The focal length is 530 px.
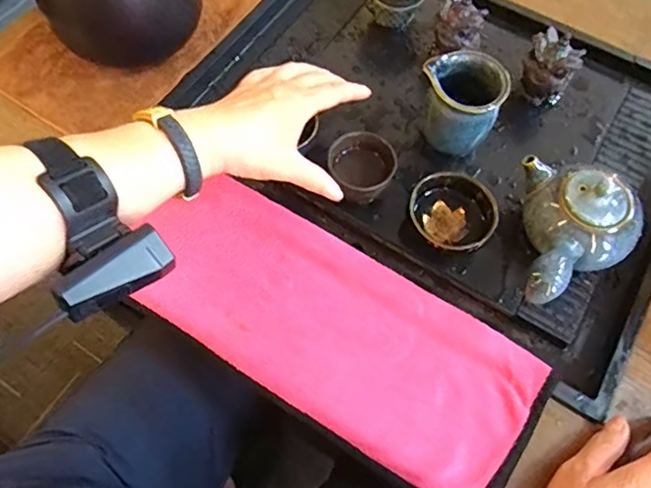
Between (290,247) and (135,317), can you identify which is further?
(135,317)

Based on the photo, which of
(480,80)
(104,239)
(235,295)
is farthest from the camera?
(480,80)

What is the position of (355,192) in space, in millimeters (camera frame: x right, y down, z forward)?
(26, -44, 458)

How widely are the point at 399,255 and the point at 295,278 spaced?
10.5 centimetres

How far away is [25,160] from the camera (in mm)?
301

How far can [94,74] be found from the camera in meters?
0.54

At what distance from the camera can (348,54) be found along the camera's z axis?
0.58 metres

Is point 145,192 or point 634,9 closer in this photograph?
point 145,192

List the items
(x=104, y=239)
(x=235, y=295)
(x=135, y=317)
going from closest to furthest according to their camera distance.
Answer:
(x=104, y=239)
(x=235, y=295)
(x=135, y=317)

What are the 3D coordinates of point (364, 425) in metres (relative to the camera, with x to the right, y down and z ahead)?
(0.030, 0.138, 0.405)

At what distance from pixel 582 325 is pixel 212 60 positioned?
443 mm

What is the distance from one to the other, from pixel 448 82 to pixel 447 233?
0.474 ft

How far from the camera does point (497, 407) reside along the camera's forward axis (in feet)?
1.35

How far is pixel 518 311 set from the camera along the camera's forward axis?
18.04 inches

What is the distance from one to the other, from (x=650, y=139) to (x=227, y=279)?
1.449 ft

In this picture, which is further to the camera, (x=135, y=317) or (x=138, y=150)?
(x=135, y=317)

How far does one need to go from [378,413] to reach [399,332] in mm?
65

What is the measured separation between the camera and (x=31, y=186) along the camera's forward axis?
11.70 inches

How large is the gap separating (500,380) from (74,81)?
1.609 ft

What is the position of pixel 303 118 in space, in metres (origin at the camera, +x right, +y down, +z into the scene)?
(-0.017, -0.097, 0.415)

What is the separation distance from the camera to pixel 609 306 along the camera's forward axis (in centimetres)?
48.0

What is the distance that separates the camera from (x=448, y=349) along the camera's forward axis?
1.396 feet

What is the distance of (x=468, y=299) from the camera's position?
1.577 feet
